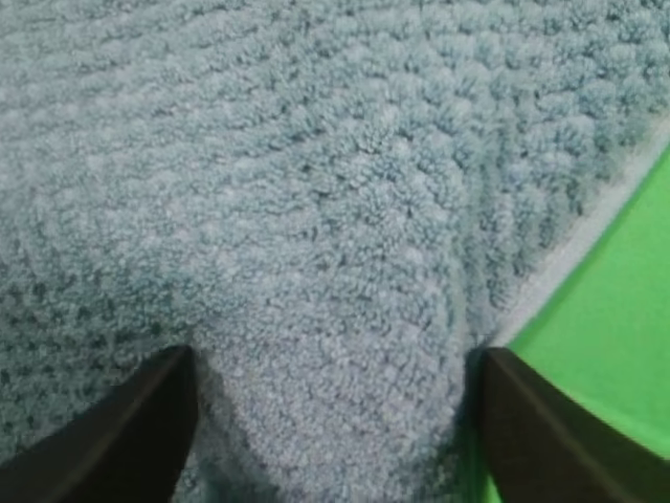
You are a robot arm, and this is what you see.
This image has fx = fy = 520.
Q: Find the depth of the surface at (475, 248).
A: 11.6 cm.
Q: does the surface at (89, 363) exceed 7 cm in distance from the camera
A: Yes.
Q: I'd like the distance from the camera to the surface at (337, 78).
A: 12.0 cm.
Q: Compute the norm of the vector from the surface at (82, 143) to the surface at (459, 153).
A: 9.0 cm.
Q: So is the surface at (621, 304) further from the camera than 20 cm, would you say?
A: No.
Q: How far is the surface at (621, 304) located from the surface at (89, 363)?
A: 12.4 cm.
